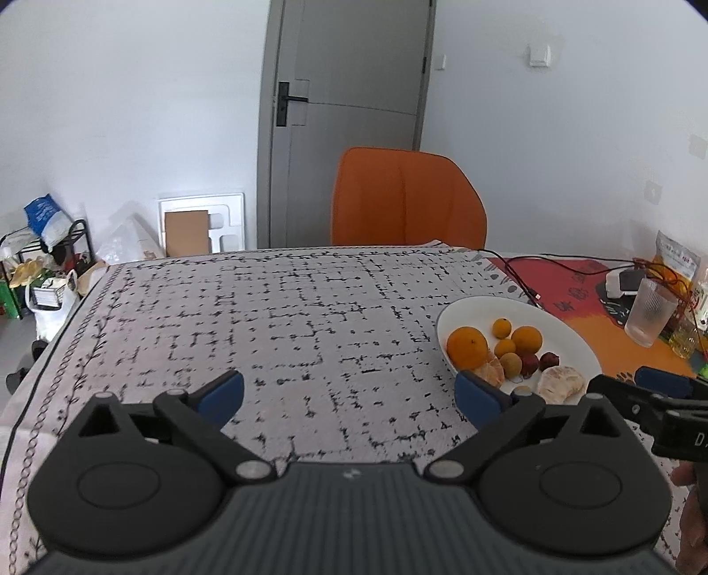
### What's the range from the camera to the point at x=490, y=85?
109 cm.

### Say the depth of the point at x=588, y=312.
49 cm.

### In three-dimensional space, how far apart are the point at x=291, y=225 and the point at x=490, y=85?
125 cm.

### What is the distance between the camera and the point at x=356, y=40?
132 cm.

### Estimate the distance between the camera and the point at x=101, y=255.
129 cm.

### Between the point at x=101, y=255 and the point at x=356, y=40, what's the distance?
169 cm.

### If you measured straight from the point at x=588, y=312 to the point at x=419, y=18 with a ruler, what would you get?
177 cm.

